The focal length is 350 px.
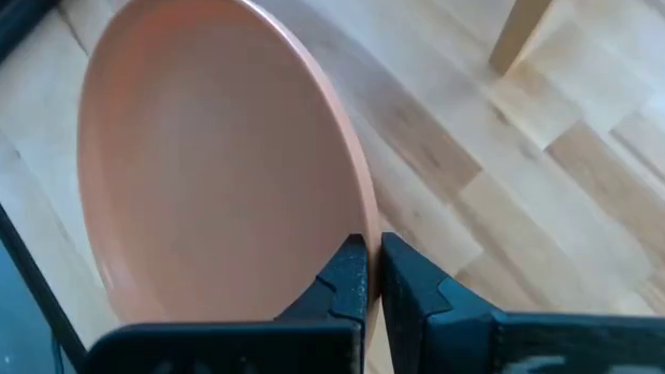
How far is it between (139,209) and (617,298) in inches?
12.82

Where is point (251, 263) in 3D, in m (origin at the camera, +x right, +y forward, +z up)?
(-0.032, 0.140, -0.031)

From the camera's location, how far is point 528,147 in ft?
0.915

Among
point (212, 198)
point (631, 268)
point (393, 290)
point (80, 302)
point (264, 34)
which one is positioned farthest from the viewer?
point (80, 302)

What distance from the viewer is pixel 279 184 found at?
0.127 metres

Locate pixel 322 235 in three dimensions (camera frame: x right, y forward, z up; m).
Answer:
(-0.003, 0.121, -0.017)

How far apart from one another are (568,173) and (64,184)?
0.490 meters

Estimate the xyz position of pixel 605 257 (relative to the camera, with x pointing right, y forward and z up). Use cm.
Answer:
(20.8, 25.9, -5.4)

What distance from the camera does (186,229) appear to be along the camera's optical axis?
0.153m

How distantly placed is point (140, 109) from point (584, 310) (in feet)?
1.058

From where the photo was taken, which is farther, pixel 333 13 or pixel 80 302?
pixel 80 302

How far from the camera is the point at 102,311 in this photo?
0.353 m

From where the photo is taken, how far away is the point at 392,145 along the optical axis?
304 mm

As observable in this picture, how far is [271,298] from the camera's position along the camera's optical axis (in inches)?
5.38

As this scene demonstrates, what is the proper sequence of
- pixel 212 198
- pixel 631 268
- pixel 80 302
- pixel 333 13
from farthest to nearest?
pixel 80 302
pixel 333 13
pixel 631 268
pixel 212 198

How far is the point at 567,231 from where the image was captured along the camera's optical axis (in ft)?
0.873

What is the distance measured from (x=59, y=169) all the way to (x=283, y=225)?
379mm

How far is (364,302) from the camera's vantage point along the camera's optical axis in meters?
0.066

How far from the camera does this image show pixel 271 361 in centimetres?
3.5

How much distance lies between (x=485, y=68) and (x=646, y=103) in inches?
4.83

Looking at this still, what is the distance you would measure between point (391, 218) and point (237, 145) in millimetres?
191

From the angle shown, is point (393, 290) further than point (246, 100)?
No
